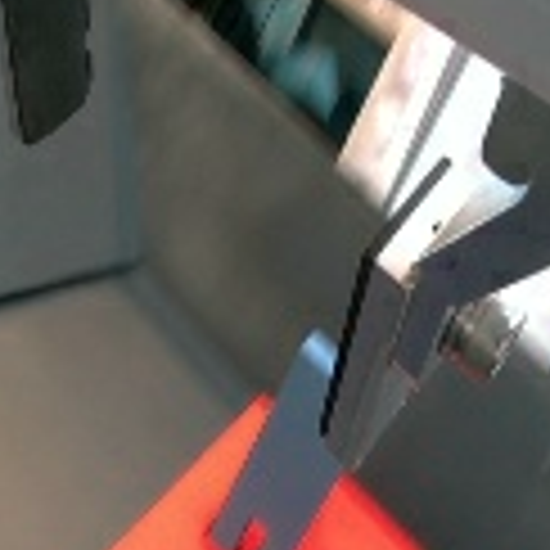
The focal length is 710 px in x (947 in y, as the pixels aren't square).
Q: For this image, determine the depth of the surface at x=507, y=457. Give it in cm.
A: 50.9 centimetres
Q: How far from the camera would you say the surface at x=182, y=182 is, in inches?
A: 23.7 inches
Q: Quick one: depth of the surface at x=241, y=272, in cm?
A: 58.1 centimetres
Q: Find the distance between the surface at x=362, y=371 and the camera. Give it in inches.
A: 5.3 inches
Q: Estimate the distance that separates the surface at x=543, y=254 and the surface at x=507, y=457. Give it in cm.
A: 42.8 centimetres
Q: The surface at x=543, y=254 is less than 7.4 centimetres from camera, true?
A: No
